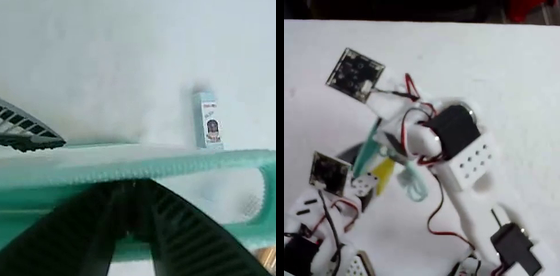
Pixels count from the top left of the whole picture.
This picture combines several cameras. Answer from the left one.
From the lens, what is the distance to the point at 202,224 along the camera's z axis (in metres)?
0.107

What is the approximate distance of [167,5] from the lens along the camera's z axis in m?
0.312

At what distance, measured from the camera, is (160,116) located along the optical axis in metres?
0.310

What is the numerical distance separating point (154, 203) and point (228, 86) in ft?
0.721

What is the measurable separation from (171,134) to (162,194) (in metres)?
0.190

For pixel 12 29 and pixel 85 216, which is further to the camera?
pixel 12 29

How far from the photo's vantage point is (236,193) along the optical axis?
1.058ft

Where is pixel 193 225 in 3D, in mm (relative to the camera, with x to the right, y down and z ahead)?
(14, 22, 107)

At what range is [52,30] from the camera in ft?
0.965

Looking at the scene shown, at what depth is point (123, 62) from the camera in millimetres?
304

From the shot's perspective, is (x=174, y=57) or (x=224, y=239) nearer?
(x=224, y=239)

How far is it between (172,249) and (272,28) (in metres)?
0.276

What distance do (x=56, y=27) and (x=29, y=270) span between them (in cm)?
23.2

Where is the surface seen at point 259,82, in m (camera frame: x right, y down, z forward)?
(0.097, -0.044, 0.326)

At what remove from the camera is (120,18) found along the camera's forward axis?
30.4 centimetres

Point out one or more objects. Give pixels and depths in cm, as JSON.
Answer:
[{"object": "little pale-blue block", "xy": [209, 121], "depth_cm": 31.8}]

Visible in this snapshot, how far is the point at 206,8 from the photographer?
1.043 ft

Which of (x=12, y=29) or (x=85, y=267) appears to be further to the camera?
(x=12, y=29)
